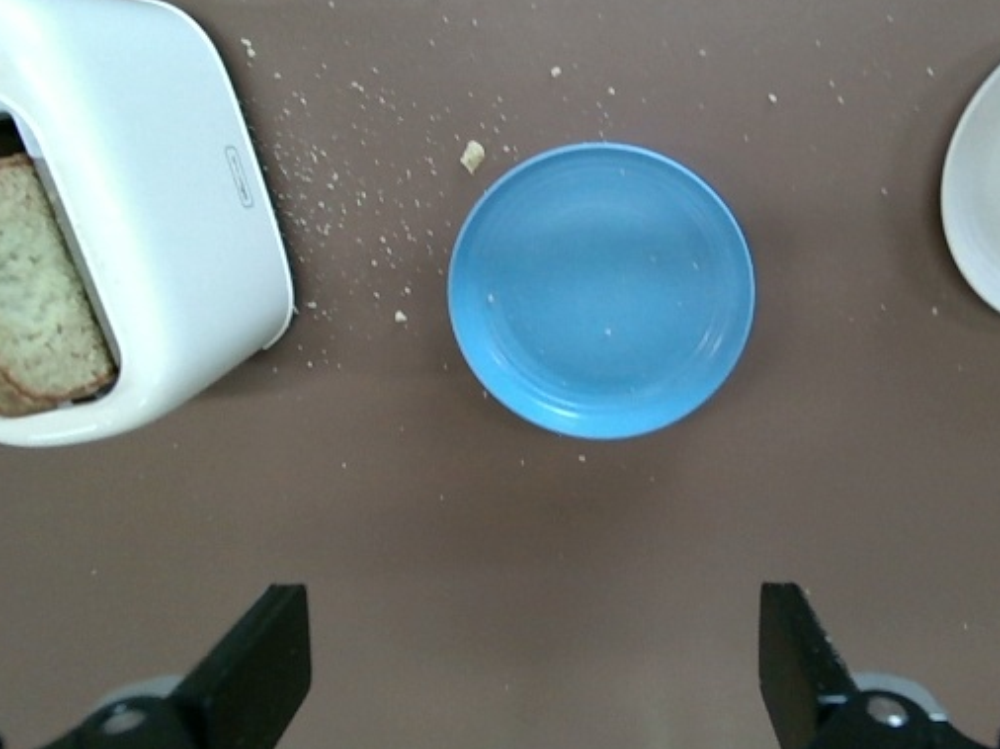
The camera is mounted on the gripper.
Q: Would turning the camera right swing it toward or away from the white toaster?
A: Away from
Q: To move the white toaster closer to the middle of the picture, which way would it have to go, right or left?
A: Right
